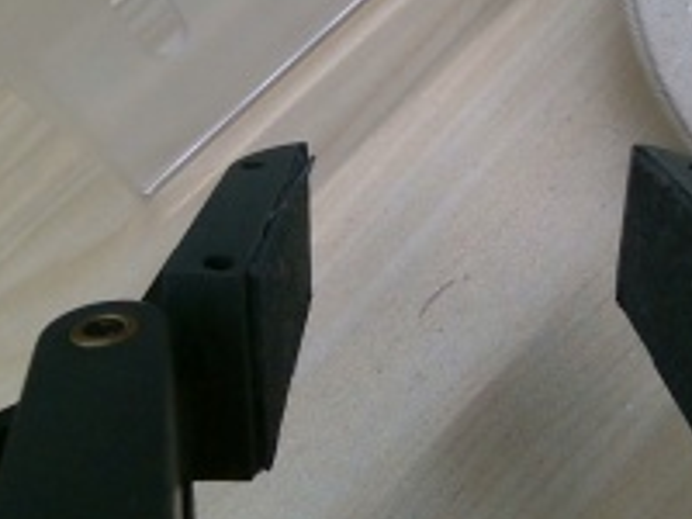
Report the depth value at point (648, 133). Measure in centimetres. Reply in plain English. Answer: Point (648, 133) has a depth from the camera of 14.3 centimetres.
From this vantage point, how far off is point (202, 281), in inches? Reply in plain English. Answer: Point (202, 281) lies at roughly 2.9 inches from the camera.
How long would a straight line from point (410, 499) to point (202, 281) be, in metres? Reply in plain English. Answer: The distance of point (410, 499) from point (202, 281) is about 0.073 metres.
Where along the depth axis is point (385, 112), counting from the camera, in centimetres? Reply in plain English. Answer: The camera sees point (385, 112) at a depth of 16.6 centimetres.
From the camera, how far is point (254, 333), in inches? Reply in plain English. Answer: The range from the camera to point (254, 333) is 3.0 inches.
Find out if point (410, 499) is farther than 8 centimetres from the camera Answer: Yes.
